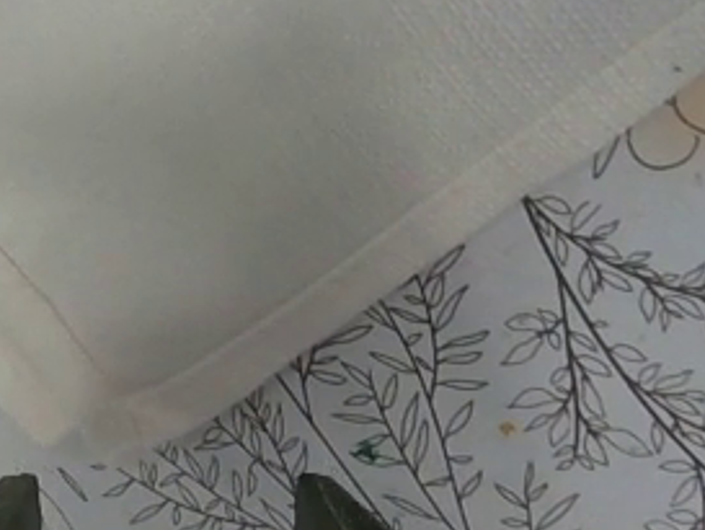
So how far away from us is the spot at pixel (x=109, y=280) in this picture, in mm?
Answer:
157 mm
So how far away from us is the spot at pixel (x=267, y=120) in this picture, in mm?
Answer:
143 mm
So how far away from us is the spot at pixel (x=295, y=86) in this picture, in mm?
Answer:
140 mm
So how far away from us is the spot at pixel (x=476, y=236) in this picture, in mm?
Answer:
144 mm
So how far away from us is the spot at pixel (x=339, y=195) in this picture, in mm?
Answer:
145 mm
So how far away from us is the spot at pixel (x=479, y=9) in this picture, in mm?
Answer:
133 mm
